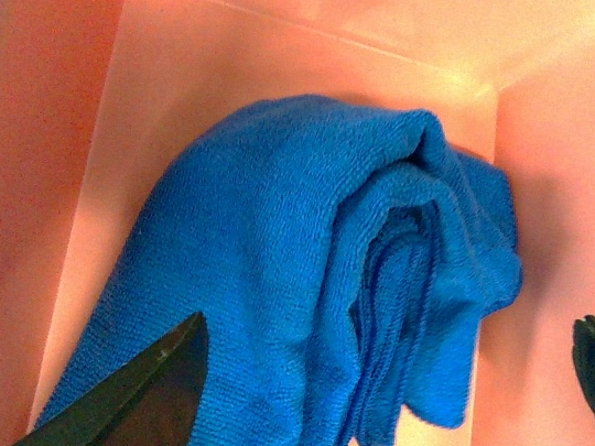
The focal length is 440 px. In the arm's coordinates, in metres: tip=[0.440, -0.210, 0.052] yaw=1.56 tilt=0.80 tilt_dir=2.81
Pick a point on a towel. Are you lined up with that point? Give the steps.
Towel: pixel (325, 289)
Going straight down, the gripper lands at: (308, 326)
Offset right in the picture ≈ 0.006 m
Offset up in the picture ≈ 0.014 m
Picture right, in the arm's axes = (cos(yaw), sin(yaw)) = (cos(1.56), sin(1.56)) = (0.011, 1.000)
Picture up, in the arm's axes = (-sin(yaw), cos(yaw)) = (-1.000, 0.011)
Move = offset right · picture right + offset up · picture up = 0.006 · (0.011, 1.000) + 0.014 · (-1.000, 0.011) = (-0.014, 0.006) m
New position = tip + move = (0.440, -0.210) + (-0.014, 0.006) = (0.426, -0.204) m
Distance to move = √((-0.014)² + 0.006²) = 0.015 m
Lined up (within 0.02 m)? 0.015 < 0.02, so yes
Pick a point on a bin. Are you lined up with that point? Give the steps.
Bin: pixel (568, 224)
Going straight down, the gripper lands at: (308, 326)
Offset right in the picture ≈ 0.120 m
Offset up in the picture ≈ 0.049 m
Picture right, in the arm's axes = (cos(yaw), sin(yaw)) = (cos(1.56), sin(1.56)) = (0.011, 1.000)
Picture up, in the arm's axes = (-sin(yaw), cos(yaw)) = (-1.000, 0.011)
Move = offset right · picture right + offset up · picture up = 0.120 · (0.011, 1.000) + 0.049 · (-1.000, 0.011) = (-0.048, 0.121) m
New position = tip + move = (0.440, -0.210) + (-0.048, 0.121) = (0.392, -0.089) m
Distance to move = √((-0.048)² + 0.121²) = 0.130 m
Lined up (within 0.02 m)? 0.130 ≥ 0.02, so no
